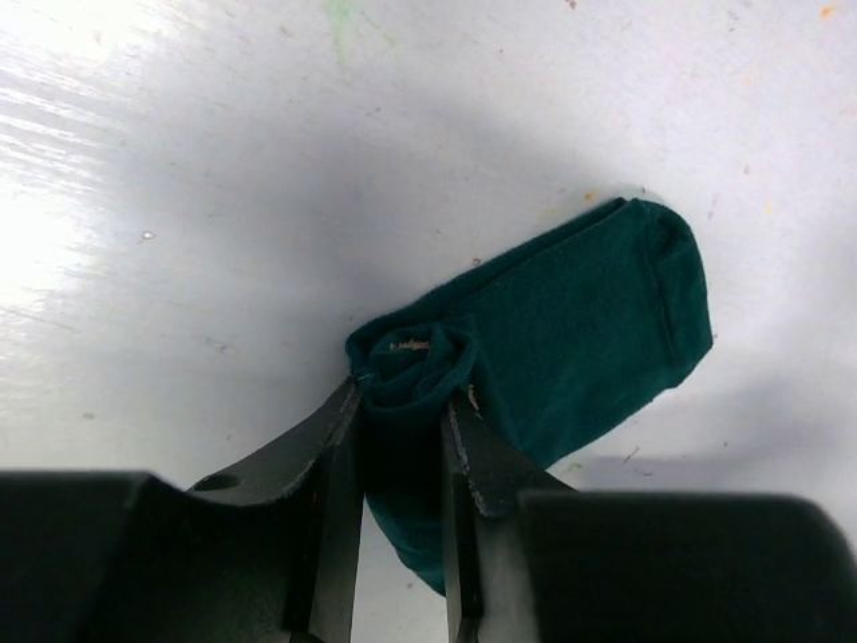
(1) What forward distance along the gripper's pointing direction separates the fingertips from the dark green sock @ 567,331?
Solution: 2.8 cm from the fingertips.
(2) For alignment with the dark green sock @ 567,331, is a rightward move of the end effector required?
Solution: yep
